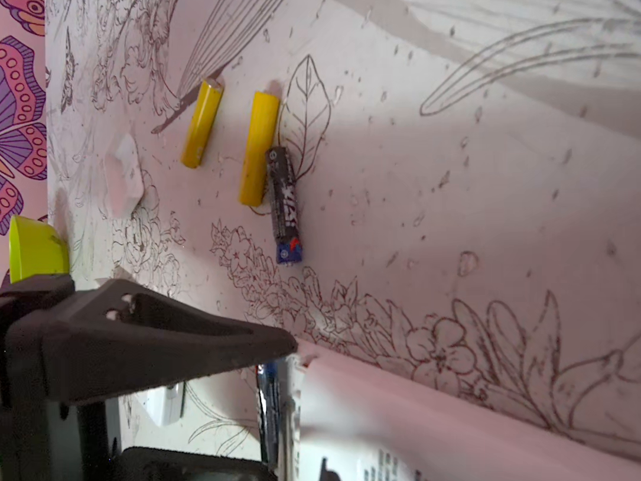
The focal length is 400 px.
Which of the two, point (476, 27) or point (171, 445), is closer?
point (476, 27)

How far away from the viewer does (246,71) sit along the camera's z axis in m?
0.184

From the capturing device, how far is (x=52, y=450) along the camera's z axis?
106 mm

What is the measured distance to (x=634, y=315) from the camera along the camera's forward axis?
86 mm

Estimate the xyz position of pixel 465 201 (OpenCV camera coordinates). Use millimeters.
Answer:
(38, -9, 111)

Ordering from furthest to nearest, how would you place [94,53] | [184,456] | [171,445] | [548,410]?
[94,53], [171,445], [184,456], [548,410]

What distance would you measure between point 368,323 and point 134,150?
232 mm

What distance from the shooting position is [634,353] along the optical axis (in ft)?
0.280

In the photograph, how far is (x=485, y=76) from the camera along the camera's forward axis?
0.108 metres

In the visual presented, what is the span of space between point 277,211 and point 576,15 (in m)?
0.099

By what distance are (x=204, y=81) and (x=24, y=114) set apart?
53.8cm

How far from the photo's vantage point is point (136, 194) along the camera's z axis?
0.284 meters

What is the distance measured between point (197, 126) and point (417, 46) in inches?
4.78

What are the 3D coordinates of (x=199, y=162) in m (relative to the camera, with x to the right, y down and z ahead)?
(-0.066, -0.039, 0.214)

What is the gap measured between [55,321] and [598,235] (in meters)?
0.136

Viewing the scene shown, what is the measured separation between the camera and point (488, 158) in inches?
4.21

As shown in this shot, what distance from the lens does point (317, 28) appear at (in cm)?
15.2

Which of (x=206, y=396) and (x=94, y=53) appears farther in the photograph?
(x=94, y=53)

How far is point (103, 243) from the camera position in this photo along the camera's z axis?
0.350 metres

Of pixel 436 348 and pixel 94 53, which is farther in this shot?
pixel 94 53

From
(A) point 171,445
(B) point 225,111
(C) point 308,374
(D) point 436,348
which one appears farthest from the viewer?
(A) point 171,445

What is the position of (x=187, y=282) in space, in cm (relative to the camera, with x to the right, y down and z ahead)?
(-7.9, 2.4, 22.9)
